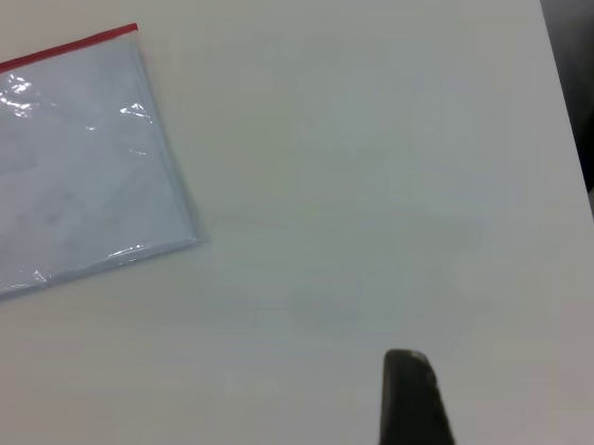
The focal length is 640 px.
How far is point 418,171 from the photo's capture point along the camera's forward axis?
0.568 m

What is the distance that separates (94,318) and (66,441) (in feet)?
0.289

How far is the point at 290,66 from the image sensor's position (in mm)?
619

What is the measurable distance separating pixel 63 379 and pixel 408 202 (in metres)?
0.305

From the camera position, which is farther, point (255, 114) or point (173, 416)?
point (255, 114)

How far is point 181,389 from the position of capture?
45.8cm

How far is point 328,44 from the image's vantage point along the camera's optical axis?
0.637 metres

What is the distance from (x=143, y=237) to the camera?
51.5 centimetres

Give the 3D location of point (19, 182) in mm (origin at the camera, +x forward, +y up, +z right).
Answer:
(531, 33, -228)

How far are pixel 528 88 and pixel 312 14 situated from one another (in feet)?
0.733

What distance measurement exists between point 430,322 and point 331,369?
0.285 ft

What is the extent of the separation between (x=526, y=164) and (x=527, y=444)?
24.5cm

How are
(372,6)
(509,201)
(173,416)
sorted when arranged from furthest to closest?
(372,6), (509,201), (173,416)

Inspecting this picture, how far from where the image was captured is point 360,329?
491mm

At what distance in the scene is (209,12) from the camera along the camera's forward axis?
0.646m

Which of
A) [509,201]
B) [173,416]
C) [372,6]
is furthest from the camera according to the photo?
[372,6]

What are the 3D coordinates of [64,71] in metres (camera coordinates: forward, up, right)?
(0.593, 0.139, -0.214)

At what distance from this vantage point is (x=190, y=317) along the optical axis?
48.5 cm

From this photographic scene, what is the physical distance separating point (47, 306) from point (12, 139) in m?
0.161

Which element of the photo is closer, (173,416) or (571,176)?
(173,416)

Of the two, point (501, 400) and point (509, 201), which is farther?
point (509, 201)

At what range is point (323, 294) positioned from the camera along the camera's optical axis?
1.649 ft

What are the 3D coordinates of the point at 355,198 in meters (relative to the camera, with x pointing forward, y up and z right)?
(0.550, 0.021, 0.050)
